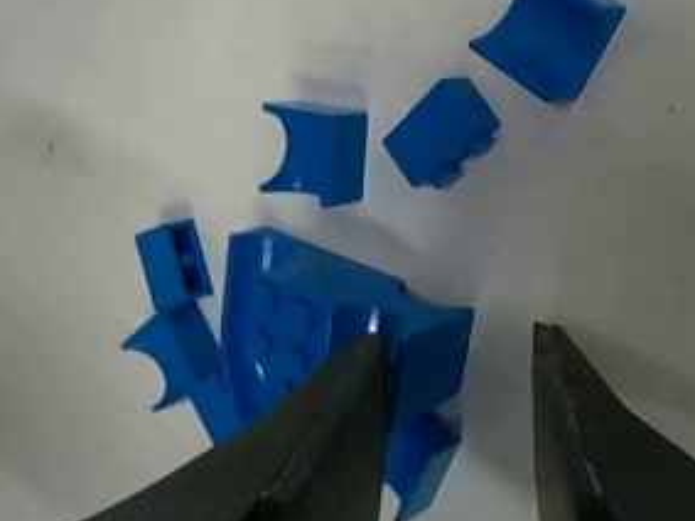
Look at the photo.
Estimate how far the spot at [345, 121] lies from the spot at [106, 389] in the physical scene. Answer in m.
0.097
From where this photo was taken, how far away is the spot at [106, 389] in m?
0.227
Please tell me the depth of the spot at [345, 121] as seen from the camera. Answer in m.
0.164
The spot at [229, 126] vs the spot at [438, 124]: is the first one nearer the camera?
No.
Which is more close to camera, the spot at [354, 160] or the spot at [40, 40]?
spot at [354, 160]
